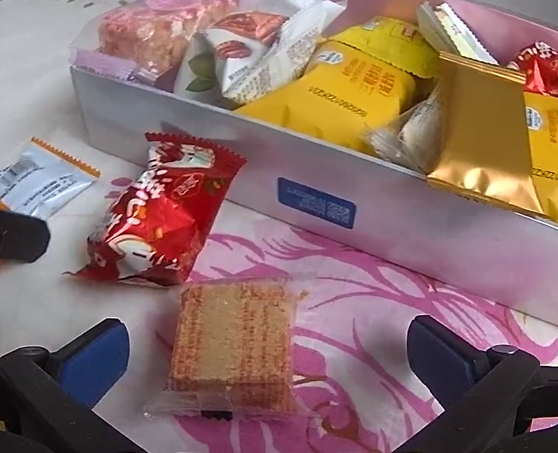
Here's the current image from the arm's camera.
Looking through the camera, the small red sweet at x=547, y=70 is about 0.24 meters away.
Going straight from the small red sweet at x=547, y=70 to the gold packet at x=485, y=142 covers 0.14 meters.
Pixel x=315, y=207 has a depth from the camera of 0.18 meters.
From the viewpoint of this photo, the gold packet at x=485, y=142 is 0.15 meters away.
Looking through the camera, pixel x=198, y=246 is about 0.18 meters away.
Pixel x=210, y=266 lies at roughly 0.19 meters from the camera.
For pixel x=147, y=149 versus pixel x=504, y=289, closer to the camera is pixel x=504, y=289.
